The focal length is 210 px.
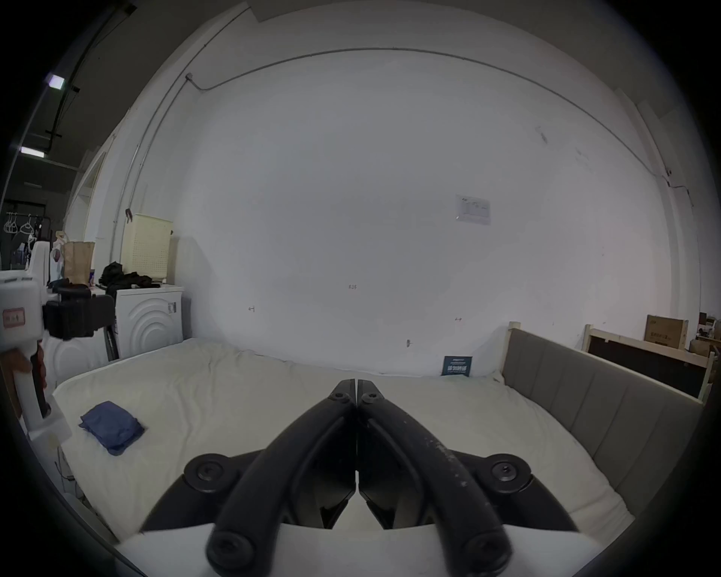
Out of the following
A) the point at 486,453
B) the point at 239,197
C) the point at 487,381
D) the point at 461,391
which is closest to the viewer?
the point at 486,453

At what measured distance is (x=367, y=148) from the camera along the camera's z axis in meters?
1.14

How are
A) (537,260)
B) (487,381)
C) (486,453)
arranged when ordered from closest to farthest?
(486,453) → (487,381) → (537,260)

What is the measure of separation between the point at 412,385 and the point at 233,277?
1268mm

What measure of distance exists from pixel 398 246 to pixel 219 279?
1.21 metres

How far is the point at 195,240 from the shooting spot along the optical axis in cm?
130.6

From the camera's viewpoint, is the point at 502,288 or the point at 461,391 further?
the point at 502,288

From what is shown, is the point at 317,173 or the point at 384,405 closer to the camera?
the point at 384,405

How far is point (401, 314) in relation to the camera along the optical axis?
114.0 cm

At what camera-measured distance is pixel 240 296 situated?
4.108 feet

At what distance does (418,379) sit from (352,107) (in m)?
1.79

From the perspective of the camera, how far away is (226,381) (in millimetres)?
750

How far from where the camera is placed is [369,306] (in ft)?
3.80

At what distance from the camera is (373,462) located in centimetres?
7.3

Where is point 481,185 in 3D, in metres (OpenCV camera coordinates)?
(0.736, -0.637, 1.070)

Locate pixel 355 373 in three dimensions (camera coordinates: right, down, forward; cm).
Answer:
(-2.8, 44.7, 108.3)

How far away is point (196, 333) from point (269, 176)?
1287 millimetres

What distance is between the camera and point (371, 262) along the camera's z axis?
3.788ft

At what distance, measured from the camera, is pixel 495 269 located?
107.5 centimetres

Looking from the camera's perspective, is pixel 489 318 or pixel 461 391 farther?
pixel 489 318

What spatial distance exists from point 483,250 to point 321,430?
127.6cm

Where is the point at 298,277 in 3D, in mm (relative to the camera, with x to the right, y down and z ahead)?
(-361, -71, 1203)

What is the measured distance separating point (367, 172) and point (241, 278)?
3.378 ft
